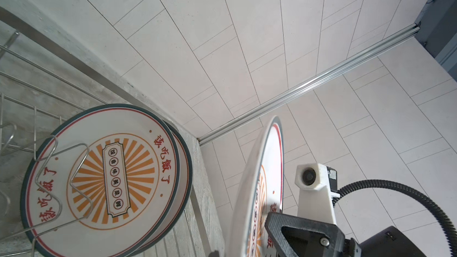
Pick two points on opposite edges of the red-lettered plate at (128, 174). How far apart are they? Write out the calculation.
Actual span ≈ 14.9 cm
Opposite edges: (58, 154), (158, 228)
Apparent span = √((158 − 58)² + (228 − 154)²) = 124 px
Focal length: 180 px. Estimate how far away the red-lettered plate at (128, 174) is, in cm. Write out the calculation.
Depth = focal length × actual span ÷ apparent span = 180 × 14.9 ÷ 124 = 21.6 cm
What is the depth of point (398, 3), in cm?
58.0
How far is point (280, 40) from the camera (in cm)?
57.5
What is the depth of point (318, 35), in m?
0.597
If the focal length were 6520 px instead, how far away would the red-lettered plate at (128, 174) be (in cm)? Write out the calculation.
Depth = focal length × actual span ÷ apparent span = 6520 × 14.9 ÷ 124 = 783.5 cm
